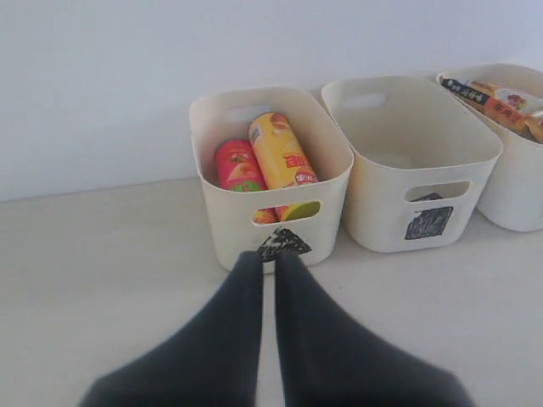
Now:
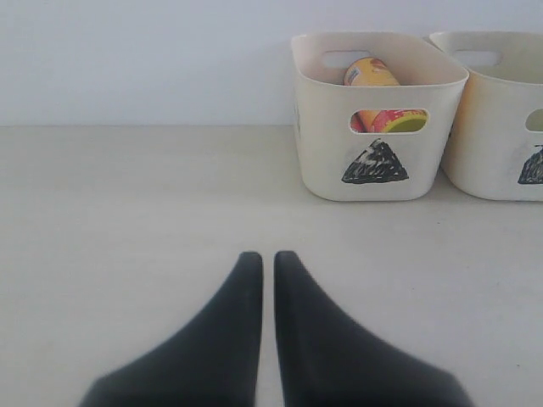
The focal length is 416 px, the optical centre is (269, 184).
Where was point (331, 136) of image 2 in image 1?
[236, 229]
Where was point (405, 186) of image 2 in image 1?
[310, 255]
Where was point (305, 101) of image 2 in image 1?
[207, 198]
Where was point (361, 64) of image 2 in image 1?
[262, 122]
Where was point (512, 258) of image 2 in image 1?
[403, 319]
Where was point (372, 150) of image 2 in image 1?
[275, 235]
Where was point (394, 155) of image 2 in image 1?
[296, 236]
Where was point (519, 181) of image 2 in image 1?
[406, 238]
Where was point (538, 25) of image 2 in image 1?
[417, 67]
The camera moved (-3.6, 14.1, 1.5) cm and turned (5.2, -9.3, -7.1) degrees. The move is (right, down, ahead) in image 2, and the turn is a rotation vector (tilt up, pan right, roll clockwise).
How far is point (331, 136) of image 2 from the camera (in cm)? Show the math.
Match in image 1: (236, 229)
Lens distortion: small
Without the rotation = (236, 229) rotated by (-5.2, 9.3, 7.1) degrees = (296, 267)
Shift in y = 267 - 136 = 131 px
Pixels from centre = 267 - 184 = 83 px
Depth = (focal length × move down - pixels from centre × move ahead) / shift = (416 × 14.1 - 83 × 1.5) / 131 = (5865.6 - 124.5) / 131 = 5741.1 / 131 = 43.8 cm
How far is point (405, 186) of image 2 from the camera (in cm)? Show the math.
Match in image 1: (310, 255)
Lens distortion: small
Without the rotation = (310, 255) rotated by (-5.2, 9.3, 7.1) degrees = (369, 306)
Shift in y = 306 - 186 = 120 px
Pixels from centre = 306 - 184 = 122 px
Depth = (focal length × move down - pixels from centre × move ahead) / shift = (416 × 14.1 - 122 × 1.5) / 120 = (5865.6 - 183) / 120 = 5682.6 / 120 = 47.4 cm
